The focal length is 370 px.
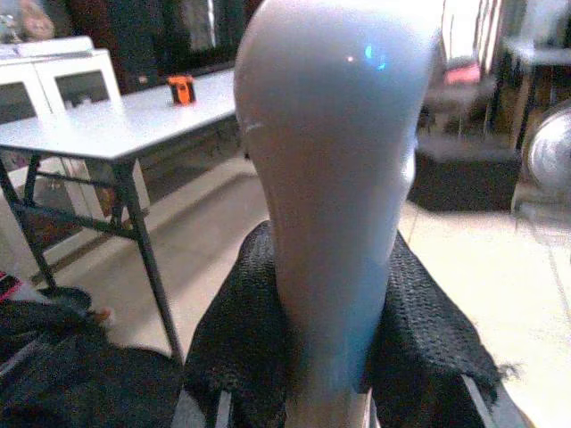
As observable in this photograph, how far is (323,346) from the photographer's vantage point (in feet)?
0.211

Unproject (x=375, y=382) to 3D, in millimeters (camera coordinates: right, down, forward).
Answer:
(16, 31, 68)

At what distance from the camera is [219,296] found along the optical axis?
71 mm

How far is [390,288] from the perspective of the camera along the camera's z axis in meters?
0.068

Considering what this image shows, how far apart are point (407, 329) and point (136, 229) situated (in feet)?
2.809

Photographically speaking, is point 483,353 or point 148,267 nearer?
point 483,353

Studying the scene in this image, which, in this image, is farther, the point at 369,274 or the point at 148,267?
the point at 148,267

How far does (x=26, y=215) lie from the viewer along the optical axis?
110.4 cm

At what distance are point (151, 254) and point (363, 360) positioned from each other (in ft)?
2.910

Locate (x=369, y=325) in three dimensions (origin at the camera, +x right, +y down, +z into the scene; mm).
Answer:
(14, 19, 63)

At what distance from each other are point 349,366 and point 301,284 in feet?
0.062

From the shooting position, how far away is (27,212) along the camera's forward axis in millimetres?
1100

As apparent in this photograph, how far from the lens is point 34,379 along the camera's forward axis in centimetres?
80.0

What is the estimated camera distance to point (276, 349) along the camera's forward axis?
2.48 inches

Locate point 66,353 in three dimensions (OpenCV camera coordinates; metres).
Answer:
(-0.525, 0.325, 0.860)

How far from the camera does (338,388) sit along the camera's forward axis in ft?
0.221

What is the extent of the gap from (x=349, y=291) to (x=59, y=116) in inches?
51.96

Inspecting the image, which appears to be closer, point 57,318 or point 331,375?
point 331,375

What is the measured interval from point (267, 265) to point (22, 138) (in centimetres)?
105.7

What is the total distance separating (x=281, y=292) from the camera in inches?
2.55
